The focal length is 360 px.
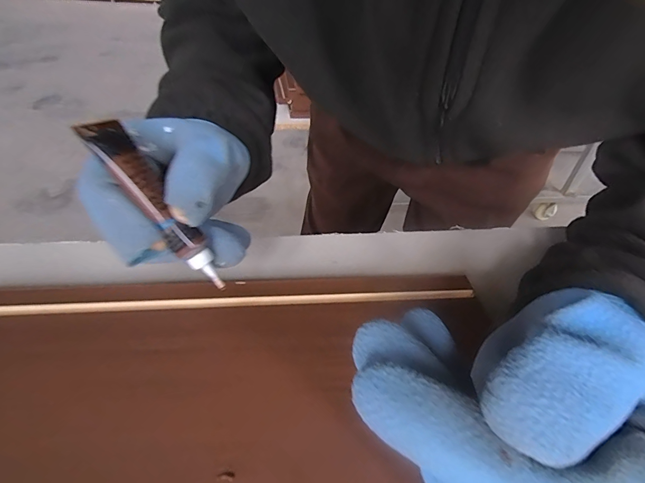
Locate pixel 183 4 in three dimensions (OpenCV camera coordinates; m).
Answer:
(-0.113, -0.193, 0.294)

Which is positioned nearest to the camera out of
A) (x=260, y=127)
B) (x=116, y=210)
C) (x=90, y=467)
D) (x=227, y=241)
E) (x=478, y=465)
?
(x=478, y=465)

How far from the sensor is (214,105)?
0.251m

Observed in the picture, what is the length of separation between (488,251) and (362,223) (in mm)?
415

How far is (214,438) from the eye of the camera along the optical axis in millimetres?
160

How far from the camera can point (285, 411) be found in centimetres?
17.1

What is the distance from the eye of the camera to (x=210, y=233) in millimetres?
200

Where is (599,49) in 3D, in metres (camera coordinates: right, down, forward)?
(0.138, -0.095, 0.179)

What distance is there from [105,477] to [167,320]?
0.260ft

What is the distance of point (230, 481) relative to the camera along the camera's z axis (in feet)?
0.489

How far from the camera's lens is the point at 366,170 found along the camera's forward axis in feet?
2.089

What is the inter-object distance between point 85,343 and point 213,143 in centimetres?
12.8

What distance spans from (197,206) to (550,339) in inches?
6.16

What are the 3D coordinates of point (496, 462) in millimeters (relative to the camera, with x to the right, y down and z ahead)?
(40, 51, 83)

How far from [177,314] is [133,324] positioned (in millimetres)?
23

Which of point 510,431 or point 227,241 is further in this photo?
point 227,241

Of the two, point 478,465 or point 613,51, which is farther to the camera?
point 613,51

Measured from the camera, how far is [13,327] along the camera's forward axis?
19.9 cm

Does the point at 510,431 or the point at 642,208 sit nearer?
the point at 510,431

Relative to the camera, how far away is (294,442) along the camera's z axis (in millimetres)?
161

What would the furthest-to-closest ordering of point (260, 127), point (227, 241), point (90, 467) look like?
point (260, 127) → point (227, 241) → point (90, 467)

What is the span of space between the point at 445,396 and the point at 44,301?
228mm

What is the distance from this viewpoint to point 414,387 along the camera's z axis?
0.315ft
